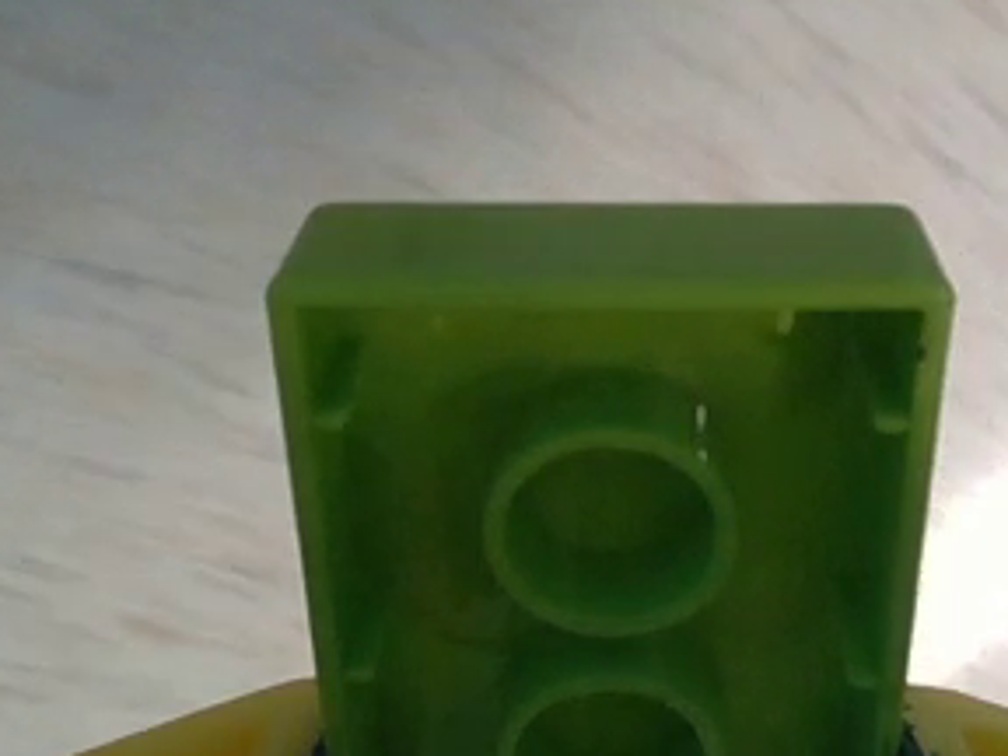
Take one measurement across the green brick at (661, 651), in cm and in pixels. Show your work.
Actual size ≈ 3.2 cm
Edges: (316, 651), (904, 651)
Size in pixels = 904 − 316 = 588 px
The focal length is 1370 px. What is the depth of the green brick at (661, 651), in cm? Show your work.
Depth = focal length × actual size / size in pixels = 1370 × 3.2 / 588 = 7.5 cm
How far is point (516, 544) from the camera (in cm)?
7.1
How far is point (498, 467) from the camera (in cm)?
7.0
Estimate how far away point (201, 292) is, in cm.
18.6
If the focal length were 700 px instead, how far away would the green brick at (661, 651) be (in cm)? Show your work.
Depth = focal length × actual size / size in pixels = 700 × 3.2 / 588 = 3.8 cm
